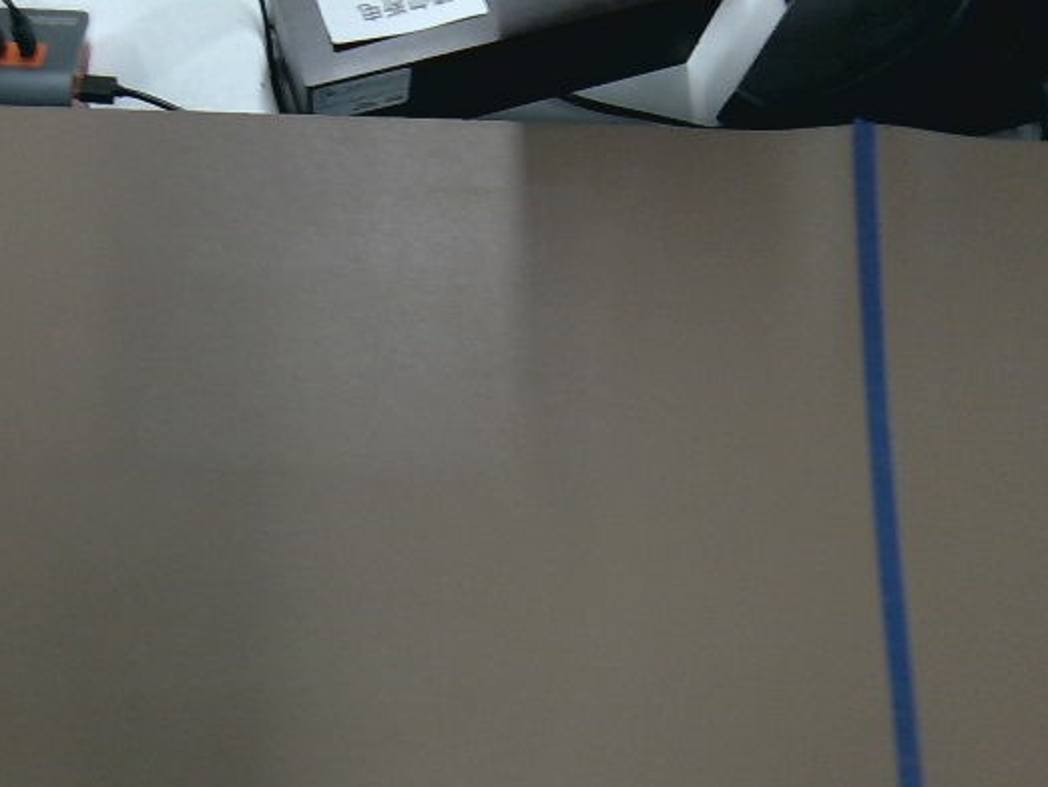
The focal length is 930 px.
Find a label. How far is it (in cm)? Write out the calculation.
Position in the image: (376, 91)
Edges: (312, 106), (407, 84)
Apparent span = sqrt((407 - 312)^2 + (106 - 84)^2) = 98 px
Physical span: about 4.9 cm
Depth = focal length * physical span / apparent span = 930 * 4.9 / 98 = 46.5 cm
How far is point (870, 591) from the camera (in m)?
0.375
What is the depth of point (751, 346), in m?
0.395
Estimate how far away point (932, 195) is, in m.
0.416
